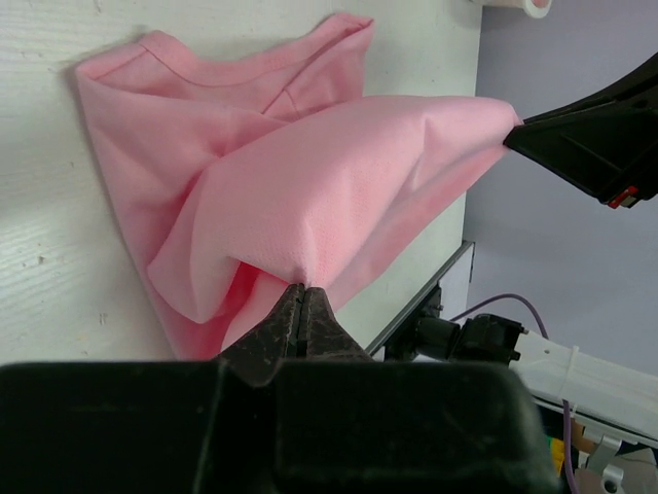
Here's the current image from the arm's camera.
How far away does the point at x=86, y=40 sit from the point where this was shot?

~179 millimeters

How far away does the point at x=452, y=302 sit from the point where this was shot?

~792 millimeters

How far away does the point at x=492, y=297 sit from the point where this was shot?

~821 millimeters

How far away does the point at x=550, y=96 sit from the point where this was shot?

~651 millimeters

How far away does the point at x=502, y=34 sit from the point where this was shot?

~653 millimeters

